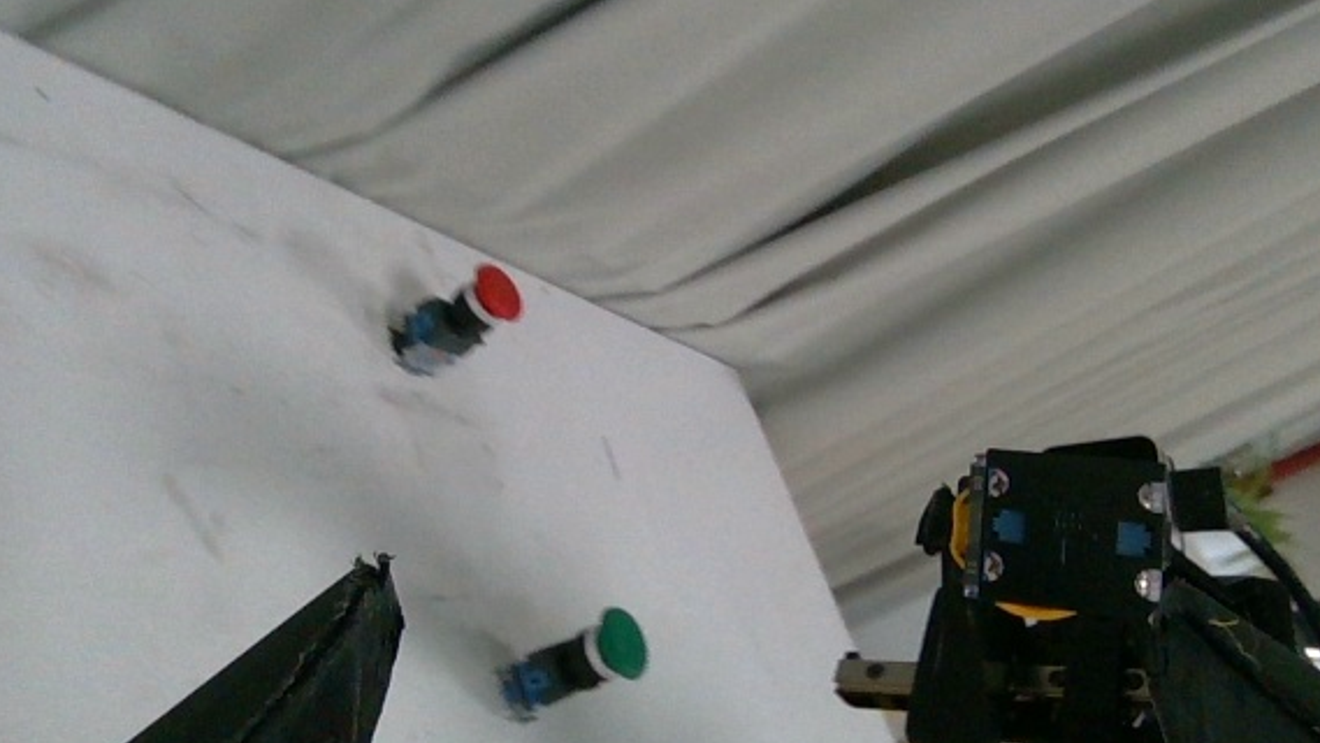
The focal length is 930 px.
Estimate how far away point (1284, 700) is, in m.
0.080
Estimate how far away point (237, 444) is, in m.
0.422
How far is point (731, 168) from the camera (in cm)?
68.3
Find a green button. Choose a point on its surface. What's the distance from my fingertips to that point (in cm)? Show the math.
Where the fingertips would meet: pixel (760, 571), depth ≈ 10.2 cm
Green button: pixel (622, 644), depth ≈ 47.7 cm
Forward = object depth - fingertip depth = 47.7 - 10.2 = 37.5 cm
Right of the fingertips ≈ -3.8 cm
Down from the fingertips ≈ 11.6 cm
Total distance = √(forward² + right² + down²) = √(37.5² + (-3.8)² + 11.6²) = 39.4 cm
